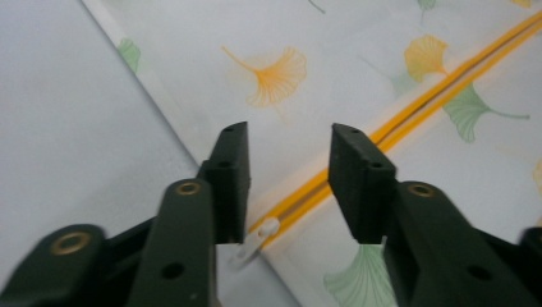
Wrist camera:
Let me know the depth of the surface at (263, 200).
approximately 15.8 centimetres

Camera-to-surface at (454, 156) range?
approximately 18.5 centimetres

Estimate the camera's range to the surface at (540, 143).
approximately 19.9 centimetres

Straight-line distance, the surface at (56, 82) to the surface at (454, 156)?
approximately 25.9 centimetres

